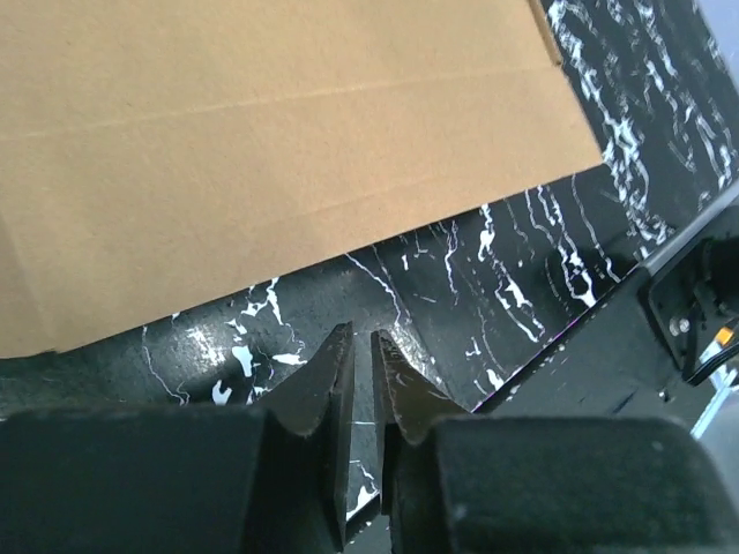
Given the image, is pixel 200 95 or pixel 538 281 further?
pixel 538 281

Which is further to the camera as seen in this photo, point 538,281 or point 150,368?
point 538,281

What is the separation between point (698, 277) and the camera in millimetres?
360

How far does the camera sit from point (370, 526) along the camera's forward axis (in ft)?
0.68

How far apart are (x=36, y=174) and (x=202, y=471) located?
0.575 feet

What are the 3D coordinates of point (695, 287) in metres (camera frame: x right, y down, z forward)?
(0.260, 0.005, 0.357)

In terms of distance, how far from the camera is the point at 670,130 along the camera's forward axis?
409 mm

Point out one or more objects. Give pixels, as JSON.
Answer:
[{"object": "box", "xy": [267, 151]}]

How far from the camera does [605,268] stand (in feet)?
1.07

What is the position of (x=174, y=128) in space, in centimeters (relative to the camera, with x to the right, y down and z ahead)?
(-7.9, -6.1, 17.9)

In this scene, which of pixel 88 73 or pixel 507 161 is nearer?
pixel 88 73

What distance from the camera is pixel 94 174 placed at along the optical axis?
16.8 centimetres

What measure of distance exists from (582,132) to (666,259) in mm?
182

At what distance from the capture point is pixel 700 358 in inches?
13.48

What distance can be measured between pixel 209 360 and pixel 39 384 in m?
0.06

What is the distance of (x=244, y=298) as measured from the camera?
0.661 ft

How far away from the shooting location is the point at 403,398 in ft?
0.30

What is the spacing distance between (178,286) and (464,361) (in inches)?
6.10
